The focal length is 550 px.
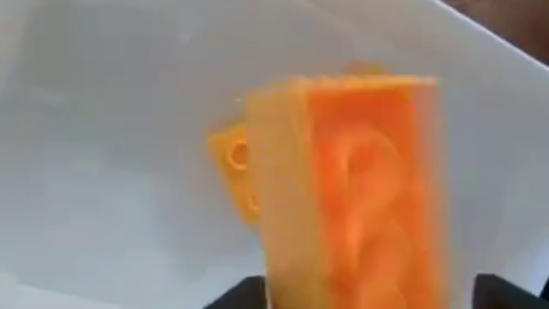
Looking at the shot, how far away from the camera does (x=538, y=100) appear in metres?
0.191

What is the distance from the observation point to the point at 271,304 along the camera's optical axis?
0.370ft

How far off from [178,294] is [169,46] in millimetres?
88

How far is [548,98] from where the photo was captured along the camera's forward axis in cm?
18.4

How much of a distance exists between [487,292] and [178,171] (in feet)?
0.410

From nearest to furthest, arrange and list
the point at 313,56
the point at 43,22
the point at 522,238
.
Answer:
the point at 43,22 < the point at 313,56 < the point at 522,238

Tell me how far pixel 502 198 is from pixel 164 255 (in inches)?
5.57

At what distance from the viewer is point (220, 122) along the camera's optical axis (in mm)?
195

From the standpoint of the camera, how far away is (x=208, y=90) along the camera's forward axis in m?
0.193

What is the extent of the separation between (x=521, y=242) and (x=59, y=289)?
18.1 centimetres

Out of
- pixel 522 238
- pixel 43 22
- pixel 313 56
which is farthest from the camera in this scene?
pixel 522 238

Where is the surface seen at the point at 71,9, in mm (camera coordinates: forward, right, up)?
(179, -62, 44)

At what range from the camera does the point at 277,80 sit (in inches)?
7.81

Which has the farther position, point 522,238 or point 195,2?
point 522,238

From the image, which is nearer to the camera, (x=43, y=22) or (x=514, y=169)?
(x=43, y=22)

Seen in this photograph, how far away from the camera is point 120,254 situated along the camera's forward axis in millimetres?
194

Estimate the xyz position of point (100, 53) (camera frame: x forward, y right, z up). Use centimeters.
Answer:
(18.3, -5.5, 3.2)

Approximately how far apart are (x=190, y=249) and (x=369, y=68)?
94 mm

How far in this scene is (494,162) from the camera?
22.5 centimetres

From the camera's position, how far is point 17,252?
185 millimetres

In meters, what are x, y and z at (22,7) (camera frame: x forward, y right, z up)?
(0.175, -0.075, 0.043)

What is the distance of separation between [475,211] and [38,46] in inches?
6.91
